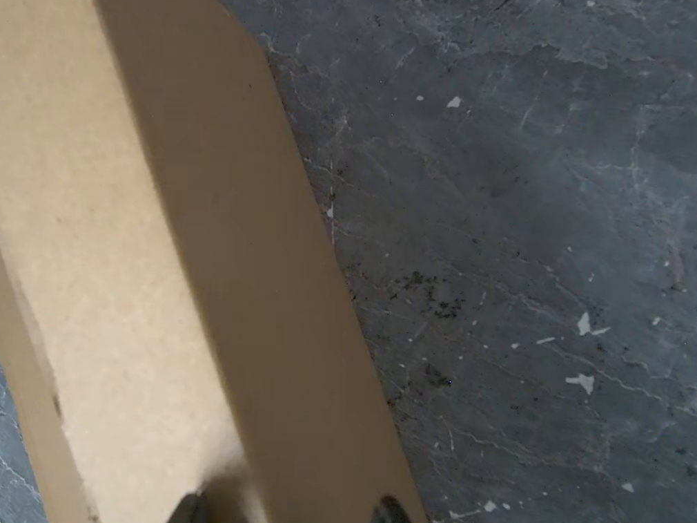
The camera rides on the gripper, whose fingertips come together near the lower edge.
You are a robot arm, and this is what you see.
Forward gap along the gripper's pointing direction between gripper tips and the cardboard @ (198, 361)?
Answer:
0.5 in along the approach axis.
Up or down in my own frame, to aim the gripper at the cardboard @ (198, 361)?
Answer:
Move the gripper up.
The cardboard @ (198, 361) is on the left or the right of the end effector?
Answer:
Should be left.
